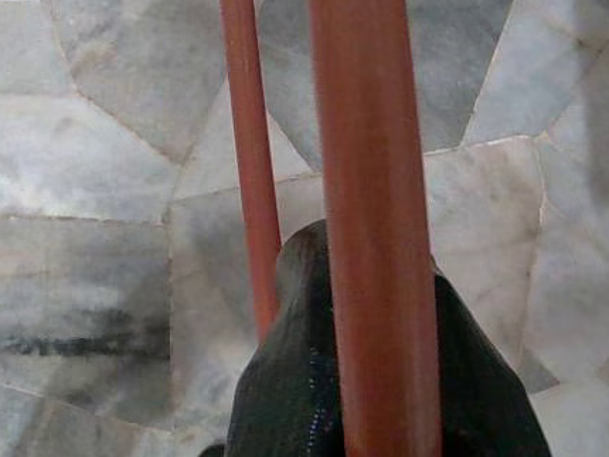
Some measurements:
Input: Check the photo: how much farther is the point at (534,94) than the point at (72,316)? Give it in inches. Answer in JSON.
Output: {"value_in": 4.8}
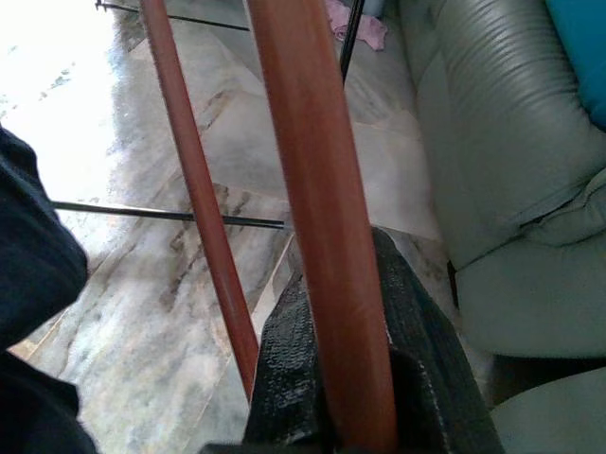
Input: Check the photo: how much farther is the point at (83,45) than the point at (193,302)? Give it in inches. Answer in JSON.
Output: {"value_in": 9.3}
